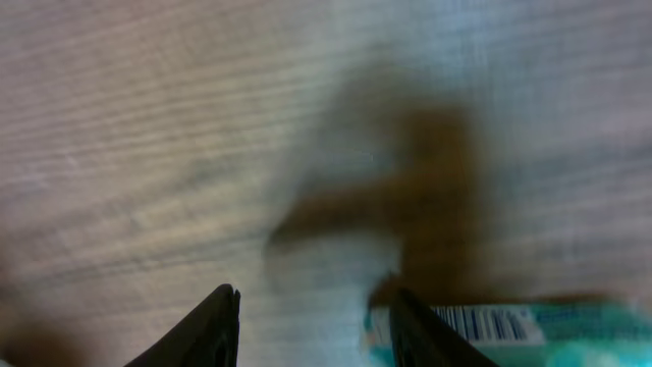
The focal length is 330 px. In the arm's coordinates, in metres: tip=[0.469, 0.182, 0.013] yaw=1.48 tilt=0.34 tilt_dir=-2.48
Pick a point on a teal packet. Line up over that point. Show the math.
Teal packet: pixel (574, 334)
Where the gripper would land: (335, 274)
Offset right in the picture ≈ 0.070 m
Offset up in the picture ≈ -0.009 m
Picture right, in the arm's axes = (cos(yaw), sin(yaw)) = (cos(1.48), sin(1.48)) = (0.091, 0.996)
Picture up, in the arm's axes = (-sin(yaw), cos(yaw)) = (-0.996, 0.091)
Move = offset right × picture right + offset up × picture up = 0.070 × (0.091, 0.996) + (-0.009) × (-0.996, 0.091) = (0.015, 0.069) m
Target = tip + move = (0.469, 0.182) + (0.015, 0.069) = (0.484, 0.251) m
Distance to move = √(0.015² + 0.069²) = 0.071 m
Already lined up (within 0.02 m)? 0.071 ≥ 0.02, so no
